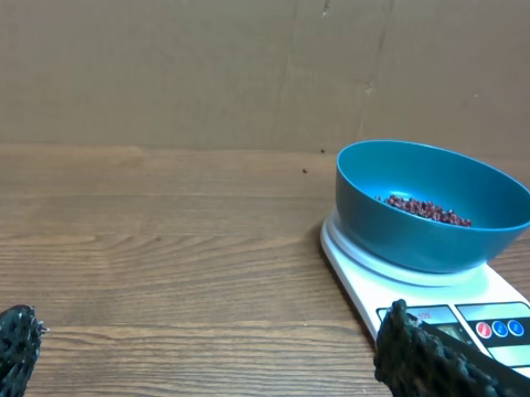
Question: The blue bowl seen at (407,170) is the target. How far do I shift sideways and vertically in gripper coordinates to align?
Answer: right 0.219 meters and down 0.076 meters

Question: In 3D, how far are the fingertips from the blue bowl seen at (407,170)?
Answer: 0.384 meters

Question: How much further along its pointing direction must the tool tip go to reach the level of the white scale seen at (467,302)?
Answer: 0.166 meters

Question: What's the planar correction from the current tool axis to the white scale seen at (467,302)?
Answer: right 0.219 meters and down 0.143 meters

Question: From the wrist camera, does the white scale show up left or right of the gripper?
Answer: right

